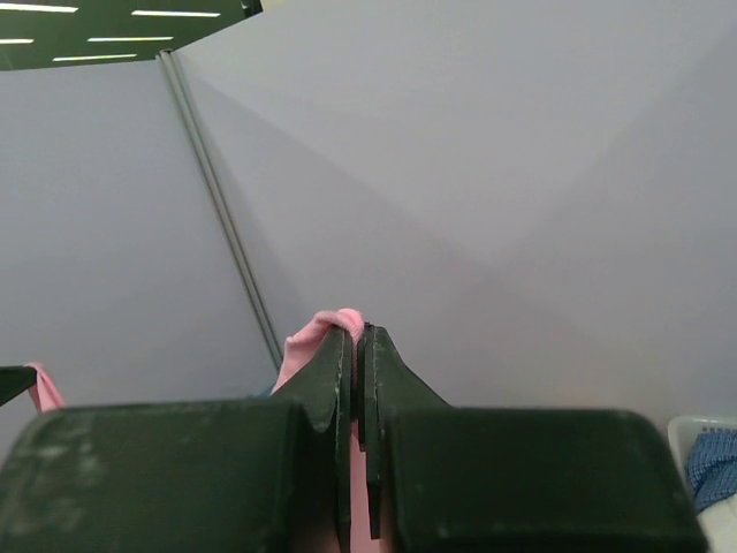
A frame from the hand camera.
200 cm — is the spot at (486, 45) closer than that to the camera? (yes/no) yes
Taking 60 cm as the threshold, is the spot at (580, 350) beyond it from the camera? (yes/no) yes
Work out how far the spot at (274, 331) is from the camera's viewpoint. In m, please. 1.249 m
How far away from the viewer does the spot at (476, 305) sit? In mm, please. 898 mm
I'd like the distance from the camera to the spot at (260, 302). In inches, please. 47.6 in
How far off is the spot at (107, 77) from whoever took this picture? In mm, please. 901 mm
